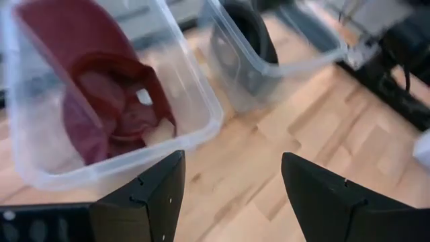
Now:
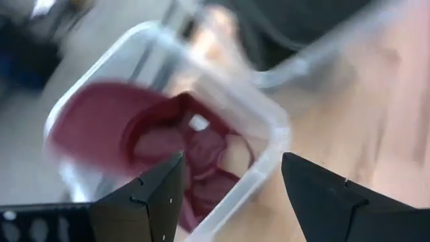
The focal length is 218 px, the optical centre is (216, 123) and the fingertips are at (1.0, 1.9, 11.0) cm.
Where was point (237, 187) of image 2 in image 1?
[142, 150]
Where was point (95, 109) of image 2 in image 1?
[68, 18]
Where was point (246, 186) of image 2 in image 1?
[150, 153]
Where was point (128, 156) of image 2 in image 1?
[72, 78]
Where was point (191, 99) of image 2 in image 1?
[151, 76]
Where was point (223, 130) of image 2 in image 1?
[163, 112]
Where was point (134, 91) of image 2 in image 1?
[115, 31]
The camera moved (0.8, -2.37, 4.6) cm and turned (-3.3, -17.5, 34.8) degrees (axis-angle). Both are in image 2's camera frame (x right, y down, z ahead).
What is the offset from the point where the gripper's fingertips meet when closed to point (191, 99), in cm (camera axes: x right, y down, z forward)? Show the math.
Same point in image 1: (151, 76)
Lens distortion: small
Without the rotation = (151, 76) rotated by (3.3, 17.5, -34.8) degrees = (197, 91)
Parallax in y = 91 - 99 = -8 px, too small to triangulate
Depth ≈ 36.1 cm
Right of the camera ≈ -4.2 cm
Down from the camera ≈ -3.8 cm
From the fingertips = (right, down, depth) - fingertips = (-4.2, -3.8, 36.1) - (1.0, 1.9, 11.0) = (-5.2, -5.7, 25.1) cm
Is that point where the fingertips would close? no
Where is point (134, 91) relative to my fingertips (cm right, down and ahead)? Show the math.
Same point in image 1: (115, 31)
Lens distortion: small
Without the rotation = (115, 31) rotated by (3.3, 17.5, -34.8) degrees = (150, 77)
Parallax in x = 150 - 134 = 16 px
Pixels from centre = 150 - 216 = -66 px
Depth = (focal length · move right - pixels from centre · move ahead) / parallax = (218 · 0.8 - (-66) · 4.6) / 16 = (174.4 - (-303.6)) / 16 = 478 / 16 = 29.9 cm
Right of the camera = (x - centre x) · depth / focal length = (134 - 216) · 29.9 / 218 = -11.2 cm
Down from the camera = (y - centre y) · depth / focal length = (91 - 123) · 29.9 / 218 = -4.4 cm
From the fingertips = (right, down, depth) - fingertips = (-11.2, -4.4, 29.9) - (1.0, 1.9, 11.0) = (-12.2, -6.3, 18.9) cm
Is that point where the fingertips would close? no
